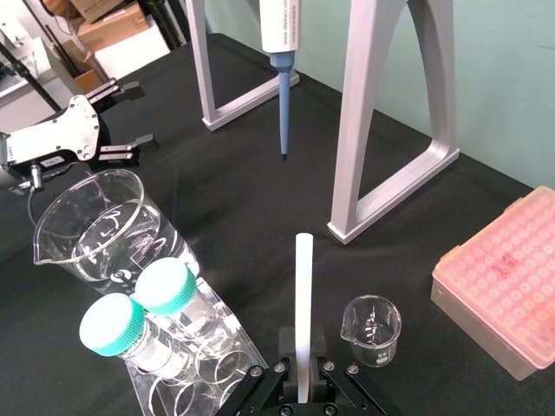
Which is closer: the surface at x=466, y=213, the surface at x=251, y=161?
surface at x=466, y=213
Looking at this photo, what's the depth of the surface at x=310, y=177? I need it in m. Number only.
0.400
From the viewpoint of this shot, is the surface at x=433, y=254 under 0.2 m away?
no
